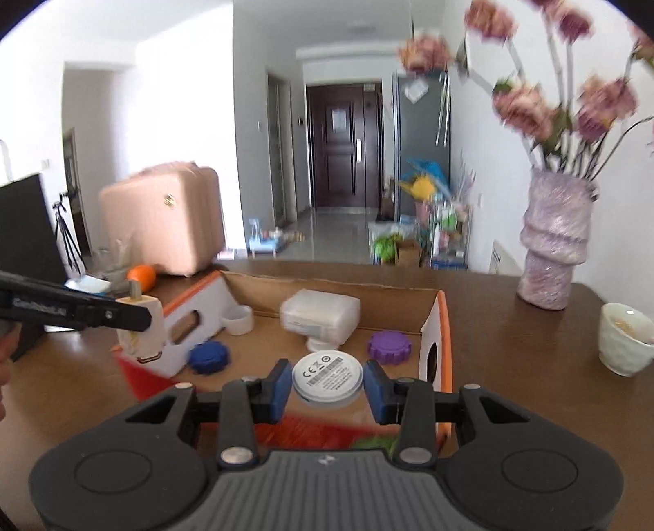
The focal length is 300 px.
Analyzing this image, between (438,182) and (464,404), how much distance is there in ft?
7.93

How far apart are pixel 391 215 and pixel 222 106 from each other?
8.230 ft

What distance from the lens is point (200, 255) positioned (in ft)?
1.96

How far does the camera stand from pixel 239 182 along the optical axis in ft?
8.80

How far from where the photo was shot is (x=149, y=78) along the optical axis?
223.7cm

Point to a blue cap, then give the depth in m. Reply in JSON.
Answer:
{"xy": [209, 357], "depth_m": 0.343}

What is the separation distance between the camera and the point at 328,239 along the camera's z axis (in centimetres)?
344.9

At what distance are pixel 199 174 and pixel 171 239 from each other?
0.15 m

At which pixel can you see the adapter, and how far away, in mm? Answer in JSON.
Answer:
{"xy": [151, 341], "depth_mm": 191}

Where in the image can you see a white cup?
(626,339)

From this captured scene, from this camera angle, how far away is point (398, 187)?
2.83 m

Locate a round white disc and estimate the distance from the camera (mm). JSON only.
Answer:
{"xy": [327, 378], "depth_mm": 133}

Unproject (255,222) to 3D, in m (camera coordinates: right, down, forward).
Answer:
(-0.759, -0.752, 3.055)

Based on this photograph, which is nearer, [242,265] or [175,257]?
[175,257]

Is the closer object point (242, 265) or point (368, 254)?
point (242, 265)

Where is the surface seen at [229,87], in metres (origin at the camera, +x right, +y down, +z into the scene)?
(-0.917, -1.913, 2.220)

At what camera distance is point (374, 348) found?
35.2 cm

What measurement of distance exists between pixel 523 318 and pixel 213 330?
483 mm

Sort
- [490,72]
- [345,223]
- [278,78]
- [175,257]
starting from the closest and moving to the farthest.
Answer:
[175,257], [490,72], [278,78], [345,223]

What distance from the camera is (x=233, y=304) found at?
1.506 ft

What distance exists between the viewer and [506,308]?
0.46m
